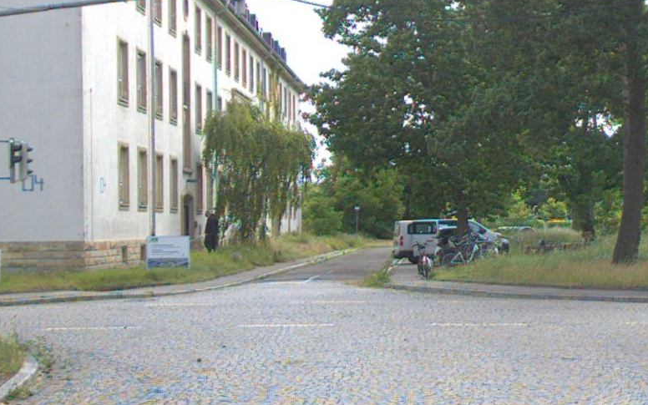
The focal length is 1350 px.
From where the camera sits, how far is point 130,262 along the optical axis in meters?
48.8

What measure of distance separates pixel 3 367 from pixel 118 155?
109ft

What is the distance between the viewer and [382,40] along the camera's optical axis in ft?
187

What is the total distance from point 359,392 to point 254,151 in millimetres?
49483

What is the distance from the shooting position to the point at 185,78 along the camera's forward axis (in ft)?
199

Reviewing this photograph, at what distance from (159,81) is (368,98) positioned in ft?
29.8

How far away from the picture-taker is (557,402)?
1145 cm

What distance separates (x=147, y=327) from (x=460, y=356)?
7.13m

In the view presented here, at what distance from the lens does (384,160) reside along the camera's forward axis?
50.1 metres

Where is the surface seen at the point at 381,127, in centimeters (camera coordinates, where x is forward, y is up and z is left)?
(5061, 269, -216)

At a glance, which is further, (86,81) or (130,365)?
(86,81)

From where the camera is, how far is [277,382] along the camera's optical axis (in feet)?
43.3

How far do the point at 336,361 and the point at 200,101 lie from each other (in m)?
49.0

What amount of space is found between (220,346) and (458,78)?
104ft

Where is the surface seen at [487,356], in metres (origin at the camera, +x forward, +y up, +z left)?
(15.69, -1.72, -1.91)

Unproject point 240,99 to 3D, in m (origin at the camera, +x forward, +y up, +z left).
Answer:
(75.32, 5.36, 4.55)

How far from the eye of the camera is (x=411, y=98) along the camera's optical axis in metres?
48.9

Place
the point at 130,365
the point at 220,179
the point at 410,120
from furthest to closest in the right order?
the point at 220,179, the point at 410,120, the point at 130,365

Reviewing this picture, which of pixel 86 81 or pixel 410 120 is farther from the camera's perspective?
pixel 410 120

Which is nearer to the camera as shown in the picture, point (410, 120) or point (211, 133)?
point (410, 120)

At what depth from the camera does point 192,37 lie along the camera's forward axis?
61401 mm

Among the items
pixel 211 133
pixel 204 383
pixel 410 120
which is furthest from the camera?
pixel 211 133

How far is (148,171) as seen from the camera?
5192 cm
